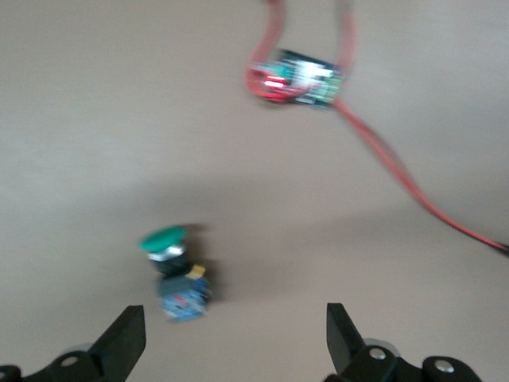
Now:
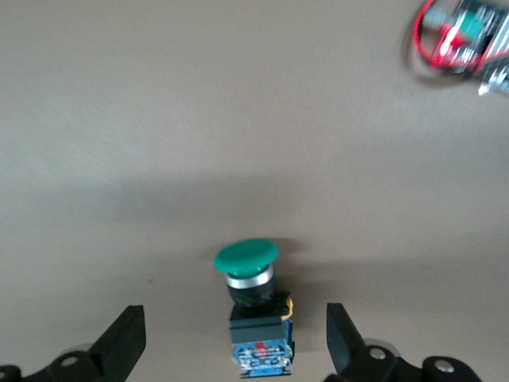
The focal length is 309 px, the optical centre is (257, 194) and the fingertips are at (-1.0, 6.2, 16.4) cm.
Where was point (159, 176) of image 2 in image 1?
[102, 190]
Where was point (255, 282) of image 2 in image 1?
[171, 255]
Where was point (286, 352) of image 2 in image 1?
[200, 301]
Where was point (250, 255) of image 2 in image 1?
[163, 237]
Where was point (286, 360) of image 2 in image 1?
[201, 308]
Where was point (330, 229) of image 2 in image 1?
[220, 213]
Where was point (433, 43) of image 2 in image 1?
[261, 82]
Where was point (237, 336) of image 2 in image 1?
[163, 293]
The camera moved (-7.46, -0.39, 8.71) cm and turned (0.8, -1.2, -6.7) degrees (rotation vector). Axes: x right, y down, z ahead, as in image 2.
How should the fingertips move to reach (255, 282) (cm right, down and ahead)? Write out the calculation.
Same point in image 1: (171, 255)
Lens distortion: small
With the camera's turn undone = (171, 255) rotated by (-0.8, 1.2, 6.7) degrees = (171, 249)
Shift in x = 171 − 255 = -84 px
Pixels from centre = 171 − 257 = -86 px
Depth = (focal length × move right − pixels from centre × move ahead) ÷ shift = (309 × (-7.46) − (-86) × 8.71) ÷ (-84) = (-2305.14 − (-749.06)) ÷ (-84) = -1556.08 ÷ (-84) = 18.5 cm
Right of the camera = (x − centre x) × depth ÷ focal length = (255 − 257) × 18.5 ÷ 309 = -0.1 cm
Down from the camera = (y − centre y) × depth ÷ focal length = (282 − 194) × 18.5 ÷ 309 = 5.3 cm
From the fingertips = (right, down, depth) − fingertips = (-0.1, 5.3, 18.5) − (-1.0, 6.2, 16.4) = (0.9, -0.9, 2.1) cm
Would the fingertips close on that exact spot? no
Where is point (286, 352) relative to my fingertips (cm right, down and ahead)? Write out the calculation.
Same point in image 1: (200, 301)
Lens distortion: small
With the camera's turn undone = (200, 301) rotated by (-0.8, 1.2, 6.7) degrees = (194, 298)
Shift in x = 194 − 286 = -92 px
Pixels from centre = 194 − 257 = -63 px
Depth = (focal length × move right − pixels from centre × move ahead) ÷ shift = (309 × (-7.46) − (-63) × 8.71) ÷ (-92) = (-2305.14 − (-548.73)) ÷ (-92) = -1756.41 ÷ (-92) = 19.1 cm
Right of the camera = (x − centre x) × depth ÷ focal length = (286 − 257) × 19.1 ÷ 309 = 1.8 cm
Down from the camera = (y − centre y) × depth ÷ focal length = (352 − 194) × 19.1 ÷ 309 = 9.8 cm
From the fingertips = (right, down, depth) − fingertips = (1.8, 9.8, 19.1) − (-1.0, 6.2, 16.4) = (2.8, 3.6, 2.7) cm
Would the fingertips close on that exact spot? no
